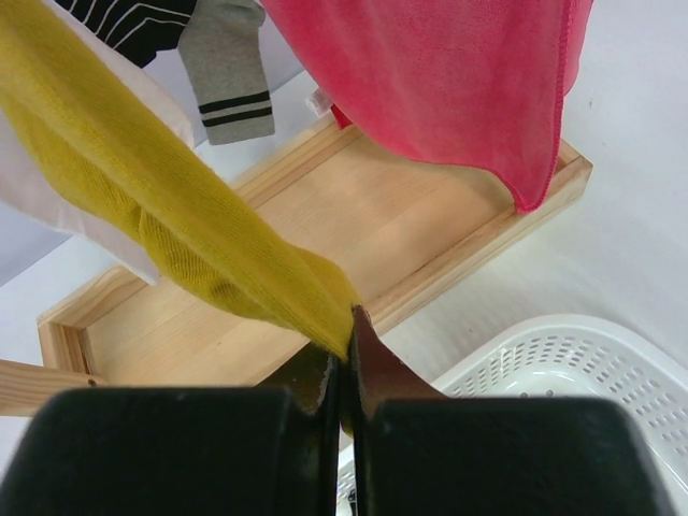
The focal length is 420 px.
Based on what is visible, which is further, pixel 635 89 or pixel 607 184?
pixel 635 89

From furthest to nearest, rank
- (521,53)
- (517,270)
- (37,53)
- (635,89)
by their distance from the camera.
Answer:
(635,89) > (517,270) > (521,53) > (37,53)

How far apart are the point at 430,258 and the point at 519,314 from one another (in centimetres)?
10.0

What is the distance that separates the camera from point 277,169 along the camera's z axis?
1.594 ft

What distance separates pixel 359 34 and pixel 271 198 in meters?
0.235

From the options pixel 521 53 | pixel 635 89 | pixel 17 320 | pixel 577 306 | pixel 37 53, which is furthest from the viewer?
pixel 17 320

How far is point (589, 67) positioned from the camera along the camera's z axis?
469 millimetres

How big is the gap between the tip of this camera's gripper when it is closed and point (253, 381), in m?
0.314

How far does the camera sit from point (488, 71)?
0.300m

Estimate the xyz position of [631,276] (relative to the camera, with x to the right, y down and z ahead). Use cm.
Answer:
(25.1, 1.5, 37.2)

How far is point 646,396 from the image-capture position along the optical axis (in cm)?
29.6

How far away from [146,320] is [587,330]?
0.455m

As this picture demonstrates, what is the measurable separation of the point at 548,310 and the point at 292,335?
0.248 metres

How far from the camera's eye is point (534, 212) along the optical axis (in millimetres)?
376

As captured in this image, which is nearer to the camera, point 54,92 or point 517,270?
point 54,92

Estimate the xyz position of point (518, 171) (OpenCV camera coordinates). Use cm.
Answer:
(14.8, -7.8, 36.9)

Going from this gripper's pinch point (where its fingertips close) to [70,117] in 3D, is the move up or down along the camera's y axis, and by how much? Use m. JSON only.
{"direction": "up", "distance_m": 0.046}

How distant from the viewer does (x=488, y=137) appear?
1.224 ft

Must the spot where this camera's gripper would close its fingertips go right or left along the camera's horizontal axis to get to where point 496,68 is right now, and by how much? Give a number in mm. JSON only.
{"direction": "right", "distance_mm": 104}

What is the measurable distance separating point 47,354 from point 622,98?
68.0cm

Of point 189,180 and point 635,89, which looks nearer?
point 189,180

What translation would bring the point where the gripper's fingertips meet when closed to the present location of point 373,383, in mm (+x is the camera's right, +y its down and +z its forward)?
(6, 6, -65)

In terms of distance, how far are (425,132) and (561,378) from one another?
251 millimetres

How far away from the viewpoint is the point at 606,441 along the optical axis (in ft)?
0.106

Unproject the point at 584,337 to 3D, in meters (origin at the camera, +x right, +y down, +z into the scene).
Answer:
(0.166, 0.055, 0.296)

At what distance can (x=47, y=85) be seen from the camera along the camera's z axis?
3.14 inches

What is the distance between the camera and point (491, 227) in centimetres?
37.3
